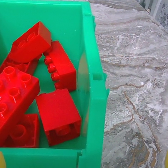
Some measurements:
Input: What side-to-side motion aligns the claw with the green bin at (93, 85)? Say it as you would aloud.
Output: Right: five millimetres.
Input: How far vertically does the green bin at (93, 85) sit from the gripper's forward line, in the gripper's own frame? Say it as you would aloud.
Output: Up: thirty-four millimetres.
Input: How far does the hand need to go straight ahead to be even with the green bin at (93, 85)? Say it as you would aloud.
Output: Twenty-seven millimetres.
